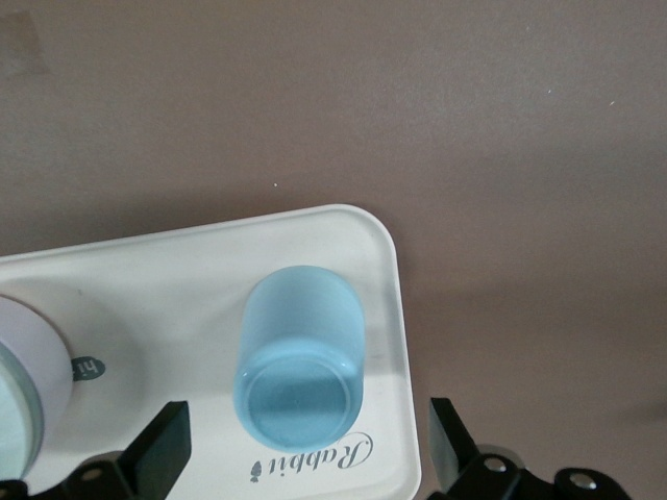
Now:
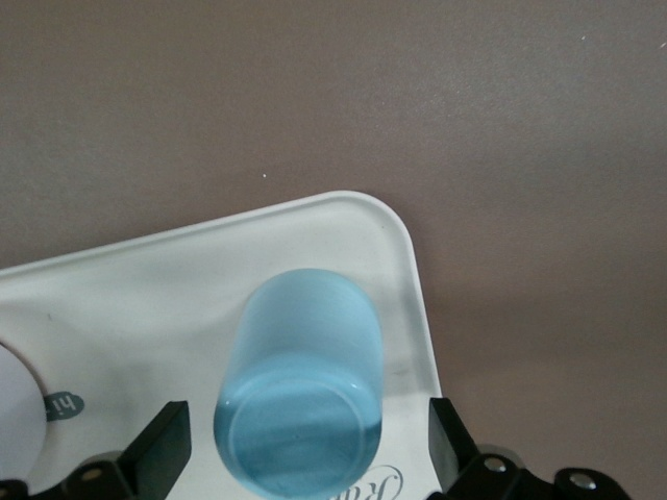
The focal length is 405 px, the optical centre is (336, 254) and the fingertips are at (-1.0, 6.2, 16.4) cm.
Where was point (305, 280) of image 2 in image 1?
[305, 276]
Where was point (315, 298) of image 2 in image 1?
[313, 292]
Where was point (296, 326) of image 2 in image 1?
[299, 316]
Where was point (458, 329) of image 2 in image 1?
[428, 324]
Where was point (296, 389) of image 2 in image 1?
[299, 366]
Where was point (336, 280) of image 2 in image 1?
[330, 278]
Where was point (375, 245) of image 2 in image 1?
[365, 250]
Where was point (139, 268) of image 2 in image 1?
[160, 256]
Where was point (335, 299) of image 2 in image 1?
[329, 294]
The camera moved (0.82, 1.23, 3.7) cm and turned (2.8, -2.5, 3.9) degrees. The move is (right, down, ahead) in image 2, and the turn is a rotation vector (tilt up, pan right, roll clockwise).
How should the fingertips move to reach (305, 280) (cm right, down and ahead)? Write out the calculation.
In image 1: (305, 276)
Lens distortion: small
With the camera's turn undone = (305, 276) rotated by (-2.8, 2.5, -3.9) degrees = (325, 297)
Shift in x = 325 − 305 = 20 px
Pixels from centre = 325 − 336 = -11 px
Depth = (focal length × move right − pixels from centre × move ahead) ÷ shift = (405 × 0.82 − (-11) × 3.7) ÷ 20 = (332.1 − (-40.7)) ÷ 20 = 372.8 ÷ 20 = 18.6 cm
Right of the camera = (x − centre x) × depth ÷ focal length = (305 − 336) × 18.6 ÷ 405 = -1.4 cm
Down from the camera = (y − centre y) × depth ÷ focal length = (280 − 254) × 18.6 ÷ 405 = 1.2 cm
Offset = (right, down, depth) − fingertips = (-1.4, 1.2, 18.6) − (-1.0, 6.2, 16.4) = (-0.4, -5.0, 2.2) cm
Would the fingertips close on that exact spot? no
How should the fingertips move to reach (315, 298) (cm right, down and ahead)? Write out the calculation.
In image 1: (313, 292)
Lens distortion: small
With the camera's turn undone = (313, 292) rotated by (-2.8, 2.5, -3.9) degrees = (334, 313)
Shift in x = 334 − 315 = 19 px
Pixels from centre = 334 − 336 = -2 px
Depth = (focal length × move right − pixels from centre × move ahead) ÷ shift = (405 × 0.82 − (-2) × 3.7) ÷ 19 = (332.1 − (-7.4)) ÷ 19 = 339.5 ÷ 19 = 17.9 cm
Right of the camera = (x − centre x) × depth ÷ focal length = (315 − 336) × 17.9 ÷ 405 = -0.9 cm
Down from the camera = (y − centre y) × depth ÷ focal length = (298 − 254) × 17.9 ÷ 405 = 1.9 cm
Offset = (right, down, depth) − fingertips = (-0.9, 1.9, 17.9) − (-1.0, 6.2, 16.4) = (0.1, -4.3, 1.5) cm
Would the fingertips close on that exact spot? no
